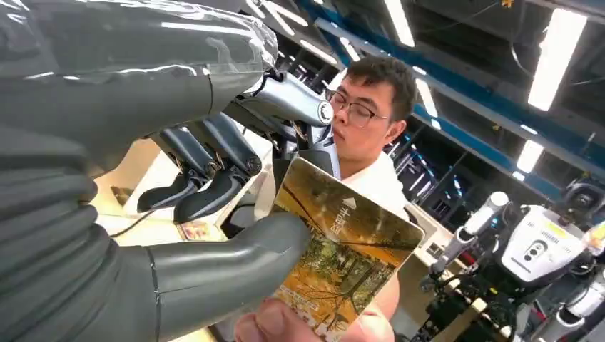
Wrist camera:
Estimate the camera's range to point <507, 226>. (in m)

Roughly 1.671 m.

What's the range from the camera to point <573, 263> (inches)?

About 58.2 in from the camera.

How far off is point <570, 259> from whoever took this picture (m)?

It's about 1.450 m away.

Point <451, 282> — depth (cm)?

I'd say 187.5 cm.

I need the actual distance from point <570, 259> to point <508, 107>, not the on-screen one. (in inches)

About 109.0 in, straight-line.

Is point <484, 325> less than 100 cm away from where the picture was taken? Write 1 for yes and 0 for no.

0

